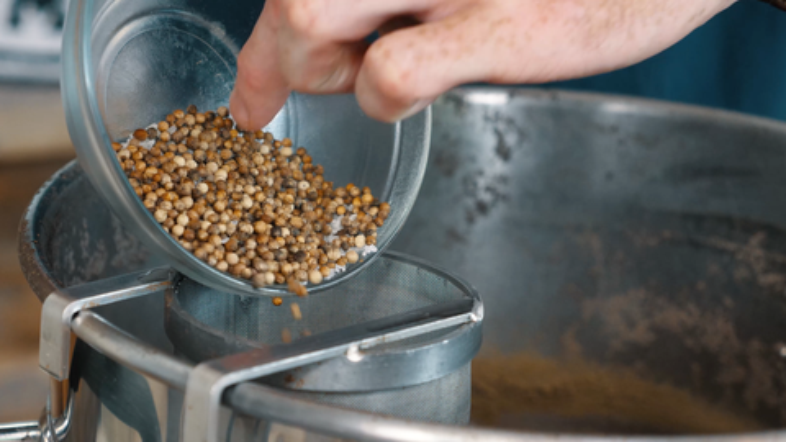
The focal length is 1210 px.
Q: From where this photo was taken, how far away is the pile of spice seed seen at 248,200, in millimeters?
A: 371 millimeters.
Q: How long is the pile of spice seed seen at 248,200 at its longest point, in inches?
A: 3.3 inches.
